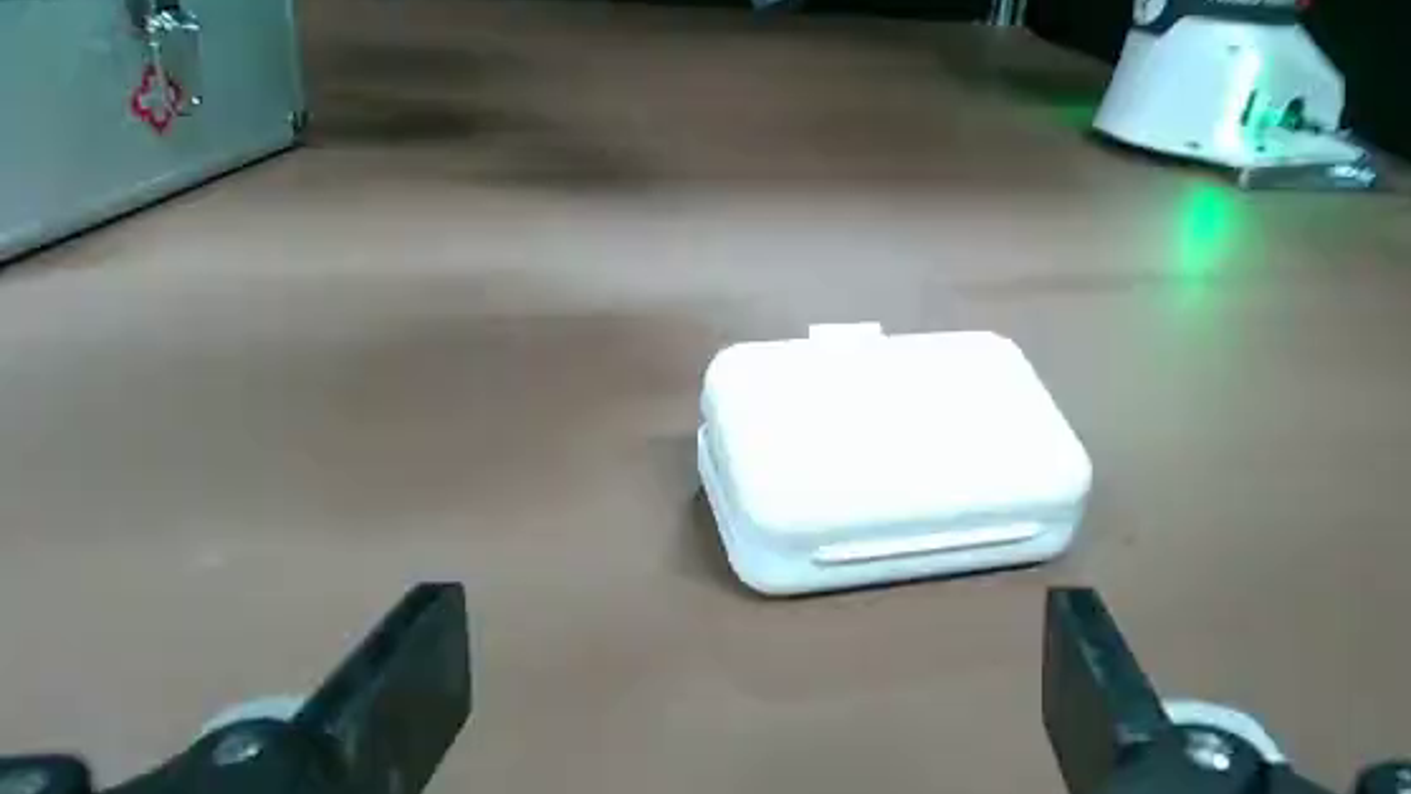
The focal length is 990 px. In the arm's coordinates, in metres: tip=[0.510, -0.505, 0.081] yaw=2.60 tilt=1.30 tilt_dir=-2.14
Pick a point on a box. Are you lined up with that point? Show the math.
Box: at (891, 451)
Spot straight below the gripper: below the image
Offset right in the image ~ 0.031 m
Offset up in the image ~ 0.115 m
Image right, in the arm's axes = (cos(yaw), sin(yaw)) = (cos(2.60), sin(2.60)) = (-0.857, 0.516)
Image up, in the arm's axes = (-sin(yaw), cos(yaw)) = (-0.516, -0.857)
Move = offset right * image right + offset up * image up = 0.031 * (-0.857, 0.516) + 0.115 * (-0.516, -0.857) = (-0.086, -0.083) m
Goal = tip + move = (0.510, -0.505) + (-0.086, -0.083) = (0.424, -0.588) m
Distance to move = sqrt((-0.086)**2 + (-0.083)**2) = 0.120 m
Lined up (within 0.02 m)? 0.120 >= 0.02, so no
